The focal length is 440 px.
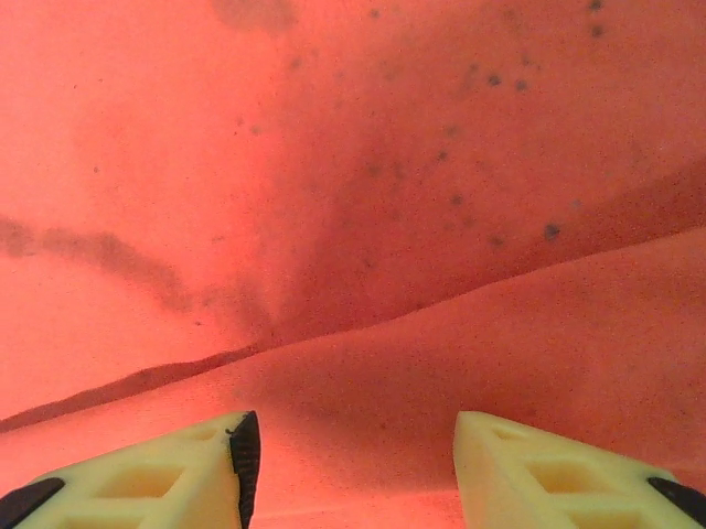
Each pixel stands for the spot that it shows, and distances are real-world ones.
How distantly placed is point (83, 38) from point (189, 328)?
0.096 meters

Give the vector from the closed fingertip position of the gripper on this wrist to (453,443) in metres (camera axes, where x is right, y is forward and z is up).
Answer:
(0.021, 0.001, -0.003)

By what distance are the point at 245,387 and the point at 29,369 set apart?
0.290ft

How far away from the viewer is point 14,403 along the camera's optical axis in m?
0.149

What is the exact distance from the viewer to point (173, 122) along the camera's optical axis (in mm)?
126

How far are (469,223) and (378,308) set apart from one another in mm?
31

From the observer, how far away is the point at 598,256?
0.094 m

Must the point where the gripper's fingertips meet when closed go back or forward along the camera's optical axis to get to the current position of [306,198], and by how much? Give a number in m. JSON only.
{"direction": "forward", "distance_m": 0.022}

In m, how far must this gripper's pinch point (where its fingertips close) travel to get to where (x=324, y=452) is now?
0.016

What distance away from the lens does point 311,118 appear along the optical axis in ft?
0.373

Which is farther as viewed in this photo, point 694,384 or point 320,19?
point 320,19

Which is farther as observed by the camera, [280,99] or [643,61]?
[280,99]

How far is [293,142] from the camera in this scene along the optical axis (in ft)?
0.379

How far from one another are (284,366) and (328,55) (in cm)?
8.1

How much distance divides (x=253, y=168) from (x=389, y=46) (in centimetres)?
4.7

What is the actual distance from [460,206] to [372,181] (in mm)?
23

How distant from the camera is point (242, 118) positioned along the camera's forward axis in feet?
0.392

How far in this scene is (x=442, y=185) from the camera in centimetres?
10.5

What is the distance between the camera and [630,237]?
0.094m

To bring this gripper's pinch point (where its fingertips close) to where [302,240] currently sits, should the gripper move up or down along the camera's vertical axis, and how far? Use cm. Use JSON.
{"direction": "up", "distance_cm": 4.3}

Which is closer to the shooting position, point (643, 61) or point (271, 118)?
point (643, 61)

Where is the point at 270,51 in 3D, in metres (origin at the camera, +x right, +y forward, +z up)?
(-0.022, 0.116, 0.059)

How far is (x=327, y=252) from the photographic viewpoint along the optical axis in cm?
11.4

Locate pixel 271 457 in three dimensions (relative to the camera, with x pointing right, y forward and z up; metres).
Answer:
(-0.020, 0.108, -0.047)

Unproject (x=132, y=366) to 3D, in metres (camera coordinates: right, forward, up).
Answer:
(-0.068, 0.134, -0.030)
